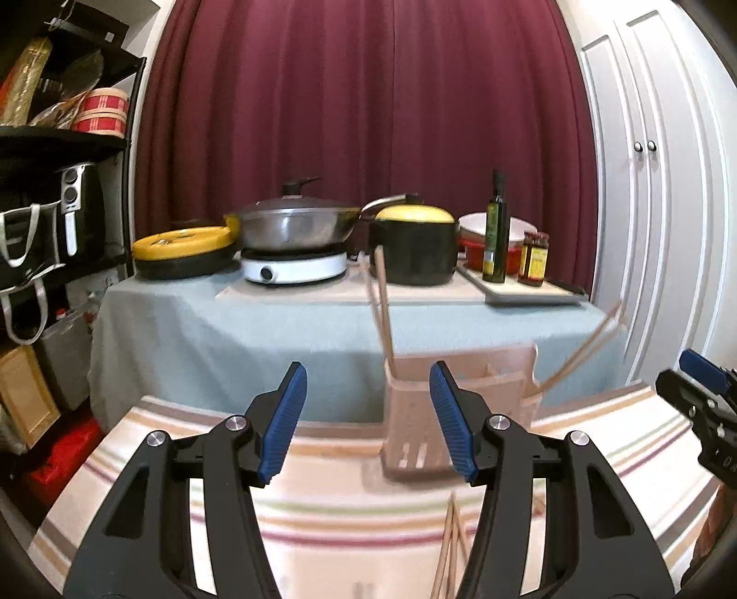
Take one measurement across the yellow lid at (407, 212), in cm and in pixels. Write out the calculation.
True size ≈ 16.7 cm
Endpoints: (379, 211), (451, 214)
Size in the image = sqrt((451 - 379)^2 + (214 - 211)^2) = 72 px
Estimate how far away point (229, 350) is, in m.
0.477
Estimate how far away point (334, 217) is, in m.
0.563
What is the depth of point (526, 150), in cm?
83.8
